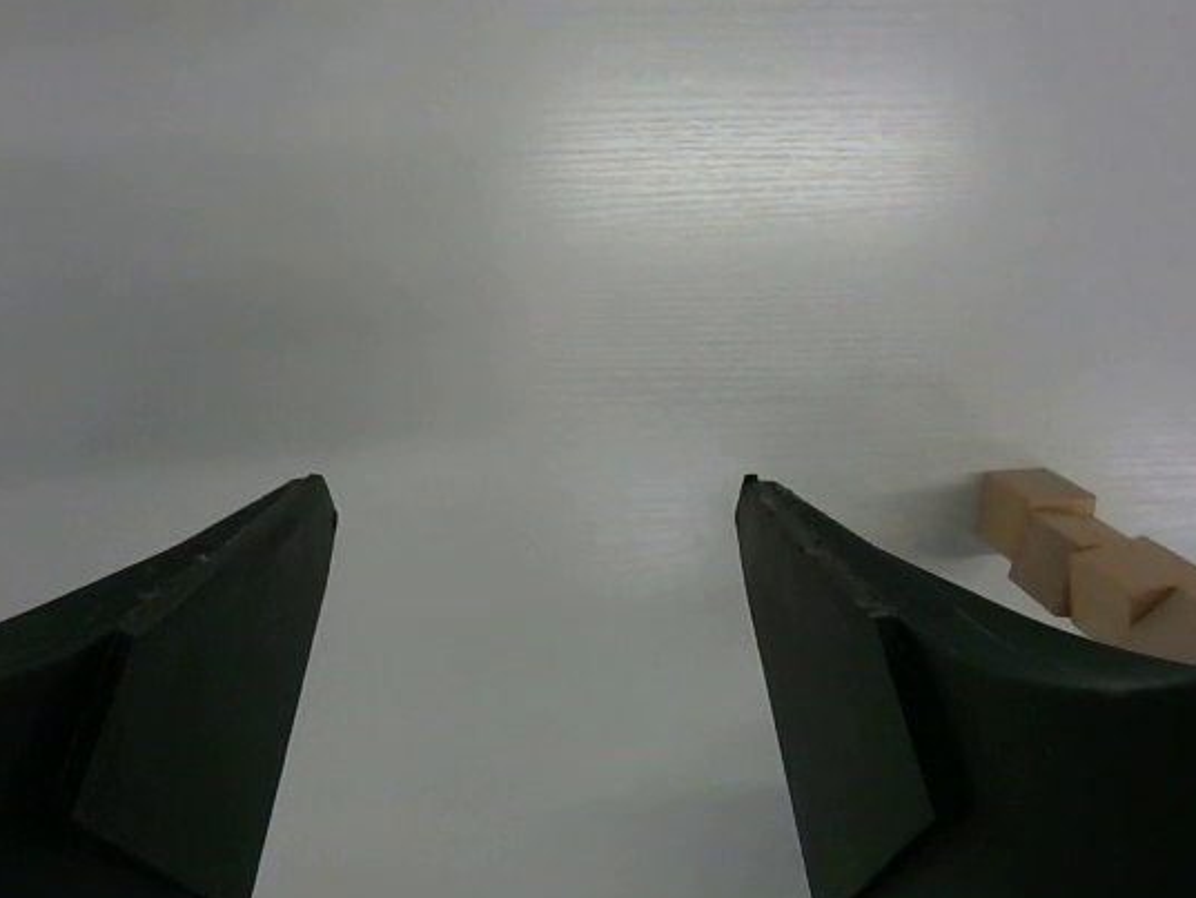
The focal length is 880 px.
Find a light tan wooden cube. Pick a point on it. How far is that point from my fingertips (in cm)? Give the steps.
Where the fingertips would meet: at (530, 495), depth ≈ 14.9 cm
Light tan wooden cube: at (1059, 535), depth ≈ 31.8 cm
Ahead = object depth − fingertip depth = 31.8 − 14.9 = 16.9 cm
Right of the fingertips ≈ 18.6 cm
Down from the fingertips ≈ 3.6 cm
Total distance = √(ahead² + right² + down²) = √(16.9² + 18.6² + 3.6²) = 25.4 cm
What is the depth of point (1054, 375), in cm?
35.3
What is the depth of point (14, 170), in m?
0.28
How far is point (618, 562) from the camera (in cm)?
34.7
